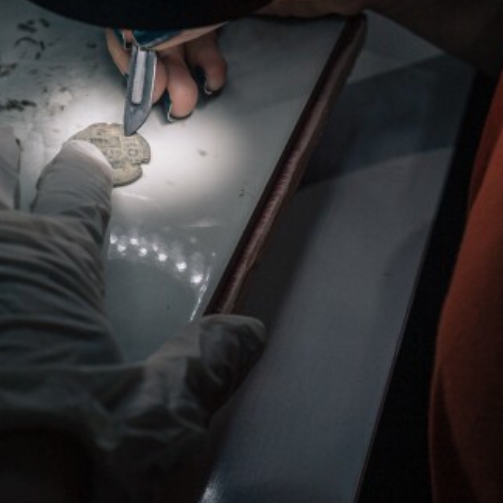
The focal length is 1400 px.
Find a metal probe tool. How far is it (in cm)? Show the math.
Position in the image: (140, 75)
Endpoints: (129, 135), (146, 31)
Size in pixels = sqrt((146 - 129)**2 + (135 - 31)**2) = 105 px
Actual size ~ 4.2 cm
Depth = focal length * actual size / size in pixels = 1400 * 4.2 / 105 = 56.0 cm
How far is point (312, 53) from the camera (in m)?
0.638
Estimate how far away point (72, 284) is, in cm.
50.5
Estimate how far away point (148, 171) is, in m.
0.576
